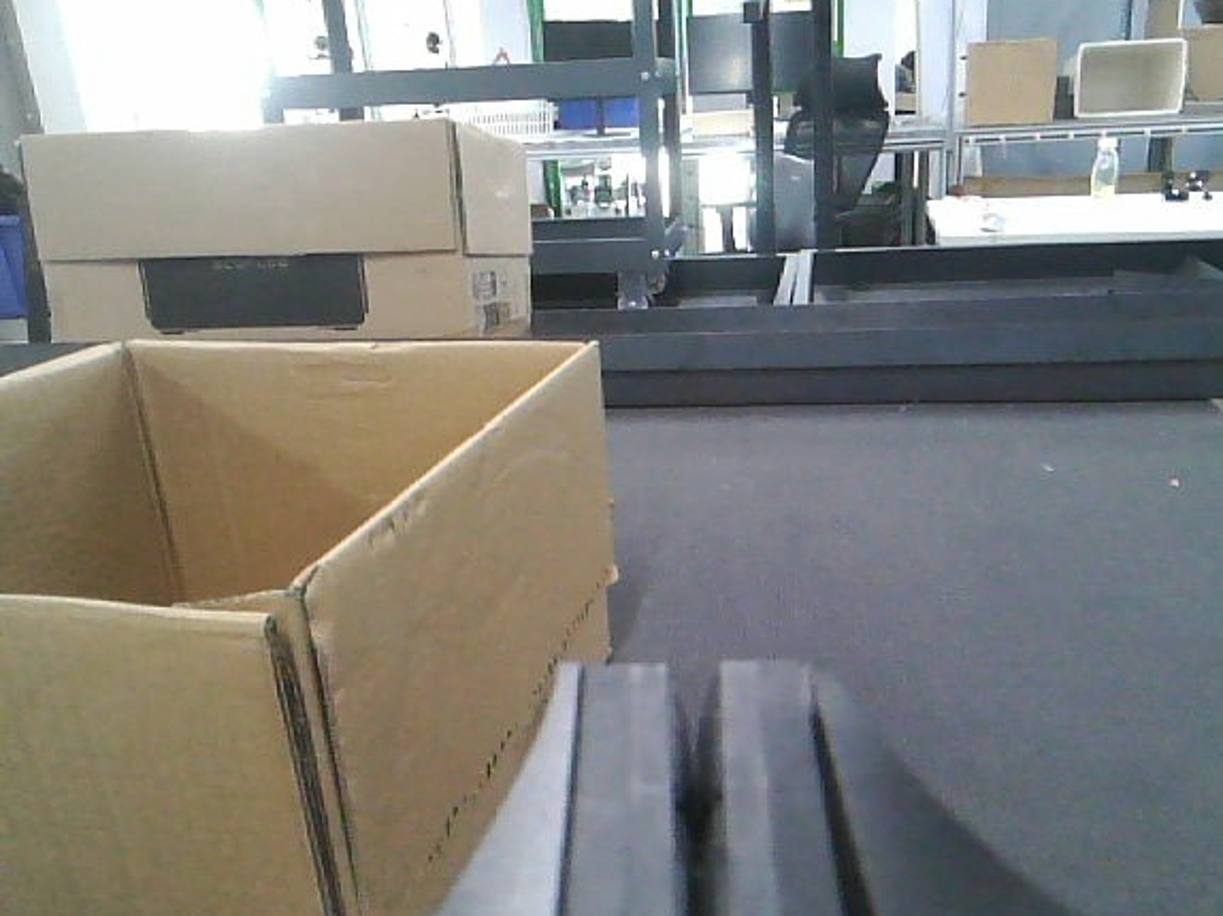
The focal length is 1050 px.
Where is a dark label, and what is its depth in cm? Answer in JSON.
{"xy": [252, 292], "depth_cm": 112.1}
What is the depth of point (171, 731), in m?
0.323
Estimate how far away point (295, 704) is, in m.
0.315
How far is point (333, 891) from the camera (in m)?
0.338
